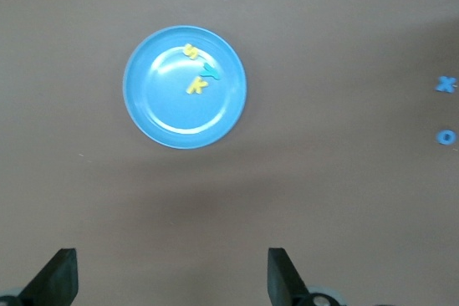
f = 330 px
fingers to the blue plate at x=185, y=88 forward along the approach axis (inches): 15.1
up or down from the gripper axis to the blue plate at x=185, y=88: up
